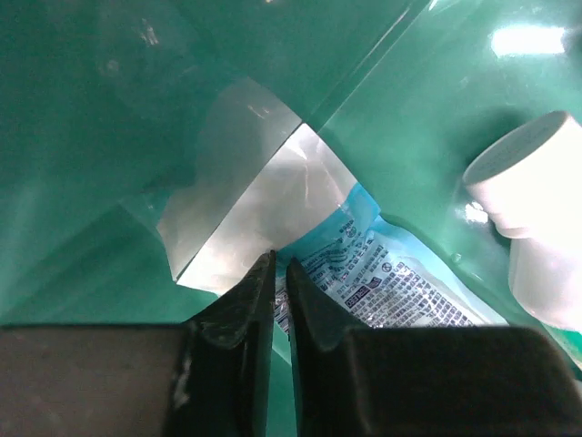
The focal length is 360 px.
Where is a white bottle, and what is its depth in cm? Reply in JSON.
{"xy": [524, 179], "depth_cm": 8.5}
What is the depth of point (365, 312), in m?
0.139
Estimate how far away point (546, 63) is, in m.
0.103
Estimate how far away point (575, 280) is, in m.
0.085
